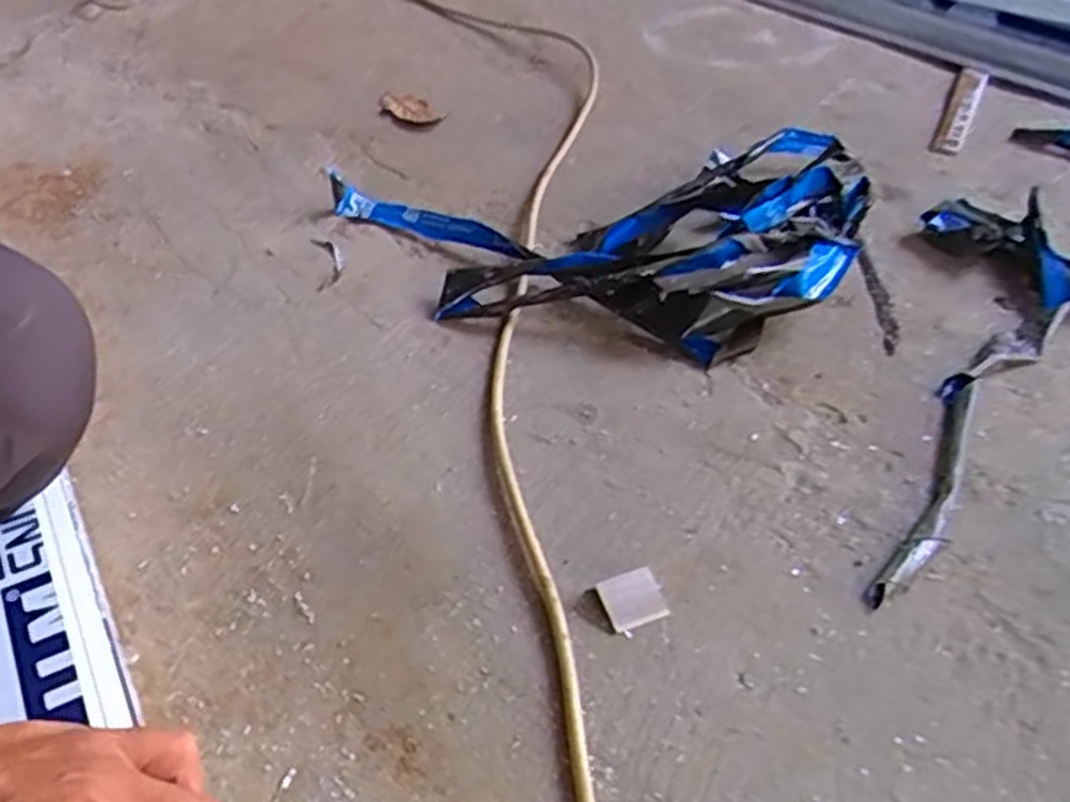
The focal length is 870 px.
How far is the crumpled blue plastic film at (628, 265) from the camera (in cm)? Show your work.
Opposite edges: (335, 215), (859, 164)
True size ≈ 38.3 cm
Size in the image = √((859 − 335)² + (215 − 164)²) = 526 px
Depth = focal length × true size / size in the image = 870 × 38.3 / 526 = 63.3 cm
